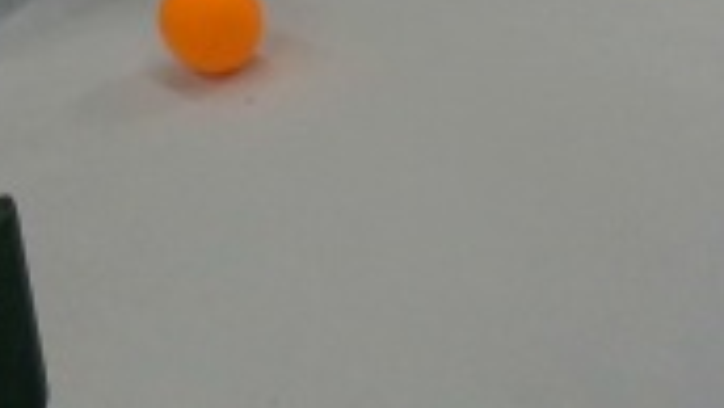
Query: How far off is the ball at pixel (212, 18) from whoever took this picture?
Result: approximately 14.0 in
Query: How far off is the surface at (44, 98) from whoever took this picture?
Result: approximately 14.7 in
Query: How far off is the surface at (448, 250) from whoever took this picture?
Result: approximately 10.6 in
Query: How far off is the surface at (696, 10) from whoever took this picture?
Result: approximately 15.0 in
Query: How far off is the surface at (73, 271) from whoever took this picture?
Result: approximately 11.1 in
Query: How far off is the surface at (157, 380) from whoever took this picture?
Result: approximately 9.4 in
